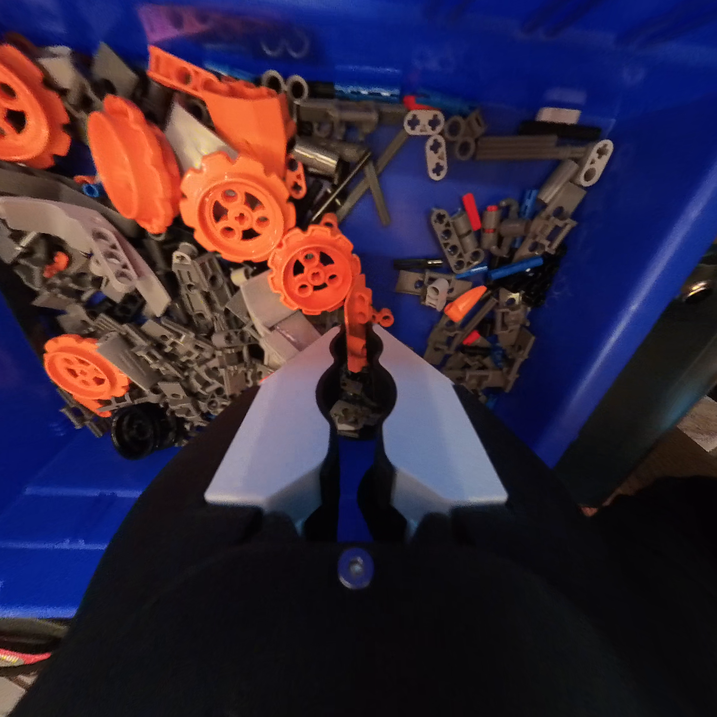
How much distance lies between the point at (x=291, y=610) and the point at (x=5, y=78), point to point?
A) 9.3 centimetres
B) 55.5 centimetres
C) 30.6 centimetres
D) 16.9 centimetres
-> D)
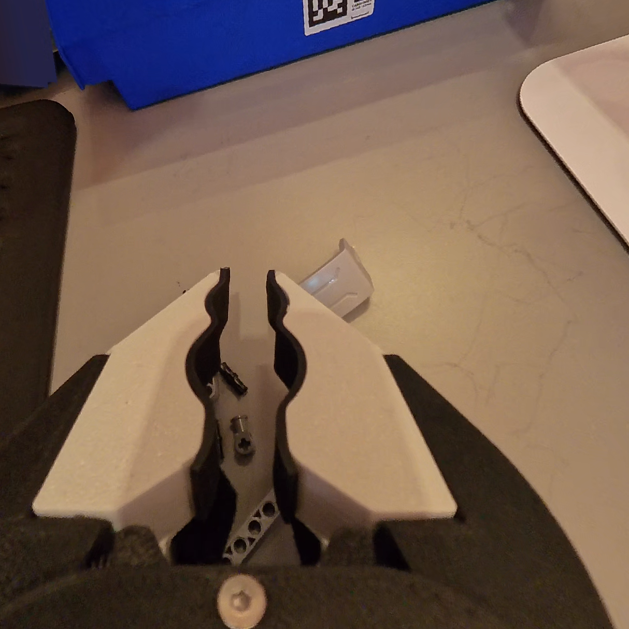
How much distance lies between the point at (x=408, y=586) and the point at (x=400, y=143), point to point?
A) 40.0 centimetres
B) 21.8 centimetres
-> B)
